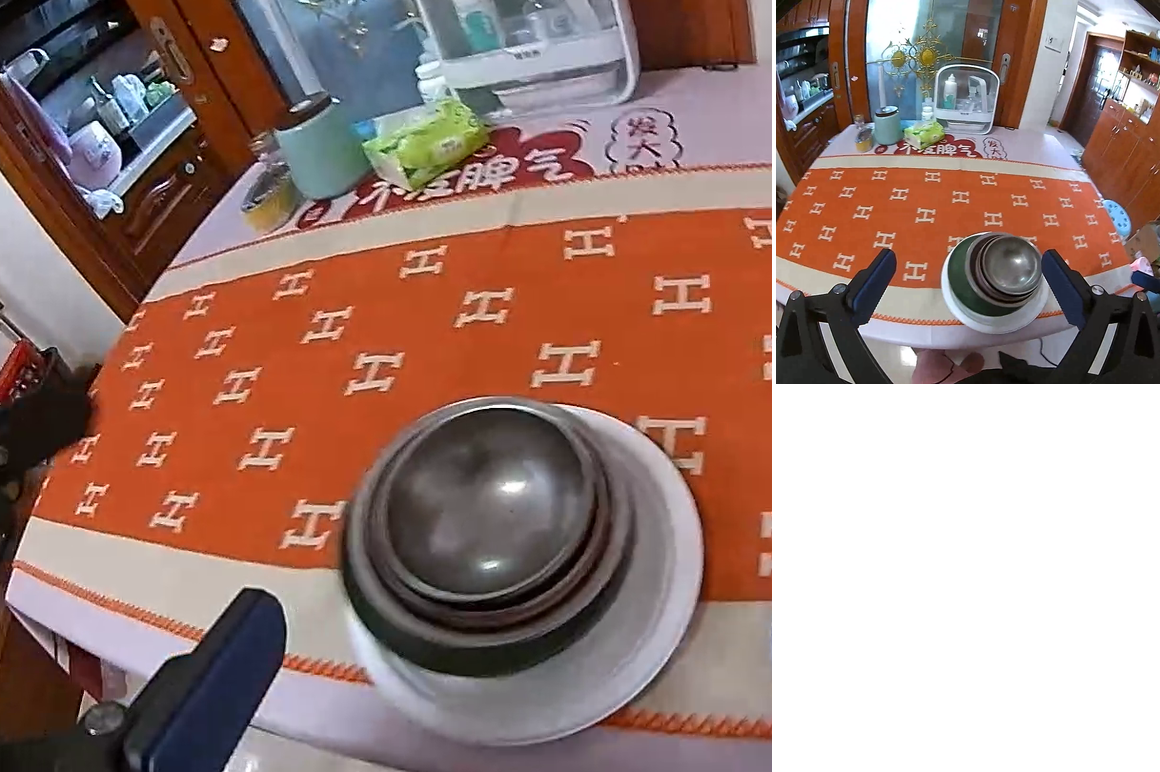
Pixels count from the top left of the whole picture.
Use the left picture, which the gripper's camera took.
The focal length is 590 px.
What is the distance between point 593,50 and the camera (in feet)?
1.976

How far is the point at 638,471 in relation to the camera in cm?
32.9

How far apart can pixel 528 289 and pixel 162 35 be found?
3.100 feet

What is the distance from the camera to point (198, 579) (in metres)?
0.464

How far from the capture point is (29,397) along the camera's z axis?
137 millimetres

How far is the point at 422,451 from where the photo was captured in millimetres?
315

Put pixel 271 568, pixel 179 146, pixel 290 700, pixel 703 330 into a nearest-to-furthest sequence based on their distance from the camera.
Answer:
pixel 290 700 → pixel 703 330 → pixel 271 568 → pixel 179 146

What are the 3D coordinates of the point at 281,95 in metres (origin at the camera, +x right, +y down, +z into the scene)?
(-0.216, -0.525, 0.970)

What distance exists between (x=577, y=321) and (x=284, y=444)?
0.893 ft

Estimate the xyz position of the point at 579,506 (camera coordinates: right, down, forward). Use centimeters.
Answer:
(9.0, 5.7, 26.1)

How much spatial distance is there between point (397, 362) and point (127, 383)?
0.433 metres

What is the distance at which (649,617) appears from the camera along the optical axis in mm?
275

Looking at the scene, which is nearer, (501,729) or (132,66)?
(501,729)

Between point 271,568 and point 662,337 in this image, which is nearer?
point 662,337

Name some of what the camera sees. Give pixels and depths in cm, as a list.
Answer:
- white plate (667,560): 28.9 cm

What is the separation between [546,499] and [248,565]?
27.5cm

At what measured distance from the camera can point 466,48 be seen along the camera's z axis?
2.258ft

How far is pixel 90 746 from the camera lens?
73 millimetres
